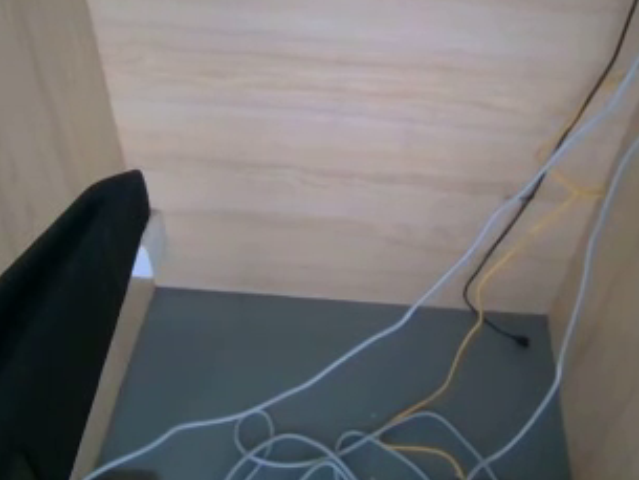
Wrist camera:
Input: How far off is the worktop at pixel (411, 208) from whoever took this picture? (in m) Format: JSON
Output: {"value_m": 1.031}
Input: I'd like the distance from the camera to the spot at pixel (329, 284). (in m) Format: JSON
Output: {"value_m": 1.173}
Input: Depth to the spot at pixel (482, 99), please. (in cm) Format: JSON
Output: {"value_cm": 88.2}
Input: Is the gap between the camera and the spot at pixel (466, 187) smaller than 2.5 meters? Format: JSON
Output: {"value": true}
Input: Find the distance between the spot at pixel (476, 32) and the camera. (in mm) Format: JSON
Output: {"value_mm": 816}
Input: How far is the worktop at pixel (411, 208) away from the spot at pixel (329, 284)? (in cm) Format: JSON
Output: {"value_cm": 21.8}
